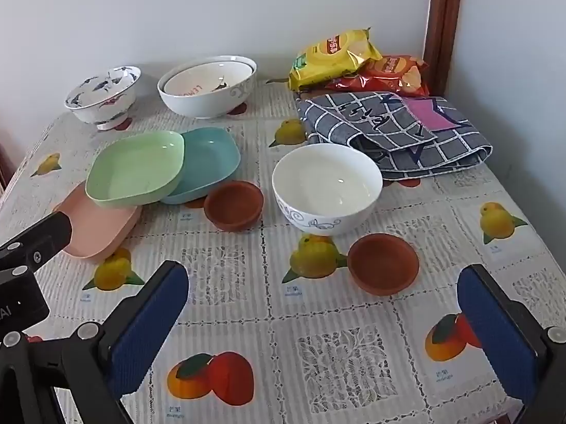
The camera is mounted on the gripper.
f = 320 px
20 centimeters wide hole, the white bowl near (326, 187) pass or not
Yes.

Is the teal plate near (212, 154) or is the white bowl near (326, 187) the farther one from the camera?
The teal plate.

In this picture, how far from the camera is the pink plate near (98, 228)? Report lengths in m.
0.339 meters.

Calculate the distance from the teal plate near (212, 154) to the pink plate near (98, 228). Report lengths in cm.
20.7 centimeters.

